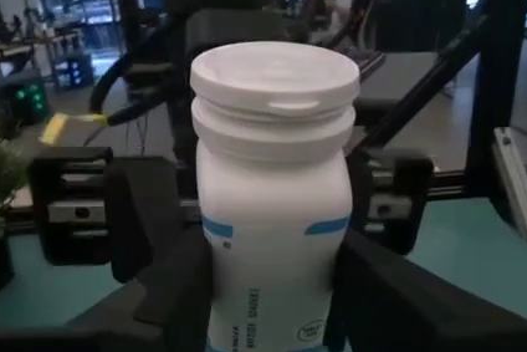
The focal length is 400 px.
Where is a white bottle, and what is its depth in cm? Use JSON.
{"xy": [275, 88], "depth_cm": 7.5}
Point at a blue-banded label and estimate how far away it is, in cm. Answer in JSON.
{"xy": [327, 226], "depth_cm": 8.6}
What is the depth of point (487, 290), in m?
0.375
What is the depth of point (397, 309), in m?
0.069
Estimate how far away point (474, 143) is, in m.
0.513
